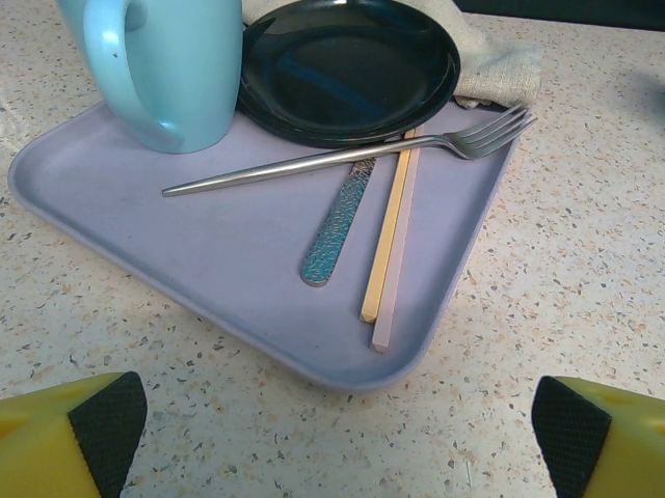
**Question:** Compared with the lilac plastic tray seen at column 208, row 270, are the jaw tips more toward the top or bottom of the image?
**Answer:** The jaw tips are nearer the bottom of the image than the lilac plastic tray seen at column 208, row 270.

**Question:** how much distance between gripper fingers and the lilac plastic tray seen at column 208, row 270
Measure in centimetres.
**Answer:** The separation between the fingertips and the lilac plastic tray seen at column 208, row 270 measures 11.1 centimetres.

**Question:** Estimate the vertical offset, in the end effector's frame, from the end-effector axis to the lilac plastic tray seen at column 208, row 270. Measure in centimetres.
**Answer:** For the arm to point straight at the lilac plastic tray seen at column 208, row 270, its up/down shift in the gripper's own frame is 2.0 centimetres down.

